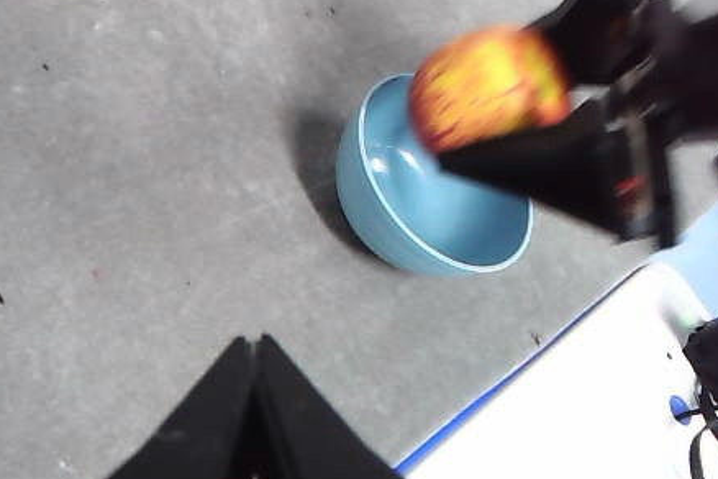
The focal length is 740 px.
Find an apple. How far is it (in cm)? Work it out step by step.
Pixel: (486, 91)
Edges: (409, 104), (561, 65)
Span in the image = sqrt((561 - 409)^2 + (104 - 65)^2) = 157 px
Physical span: about 6.9 cm
Distance from the camera = focal length * physical span / span in the image = 740 * 6.9 / 157 = 32.5 cm
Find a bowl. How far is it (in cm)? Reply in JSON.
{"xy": [435, 199], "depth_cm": 46.4}
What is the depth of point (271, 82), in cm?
45.6
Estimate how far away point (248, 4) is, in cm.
47.7
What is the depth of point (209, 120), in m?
0.42
